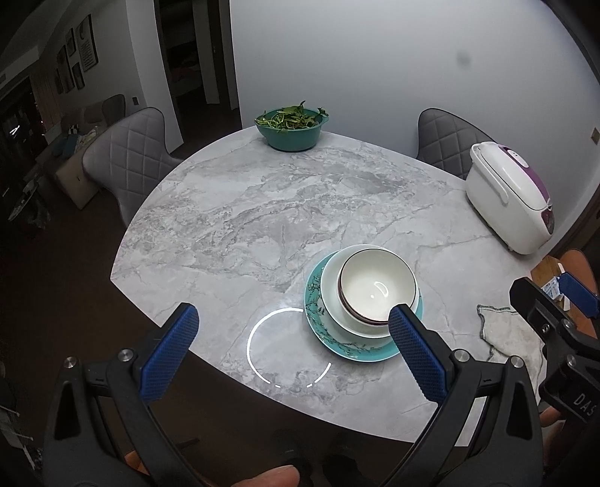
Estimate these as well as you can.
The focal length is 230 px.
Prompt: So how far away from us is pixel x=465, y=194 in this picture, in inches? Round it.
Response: 20

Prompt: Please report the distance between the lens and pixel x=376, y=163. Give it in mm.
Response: 576

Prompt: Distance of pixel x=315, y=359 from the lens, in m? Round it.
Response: 0.30

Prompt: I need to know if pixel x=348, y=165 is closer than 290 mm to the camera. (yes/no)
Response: no

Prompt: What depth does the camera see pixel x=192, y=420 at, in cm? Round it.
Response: 76

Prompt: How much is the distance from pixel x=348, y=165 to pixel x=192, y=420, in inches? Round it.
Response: 48

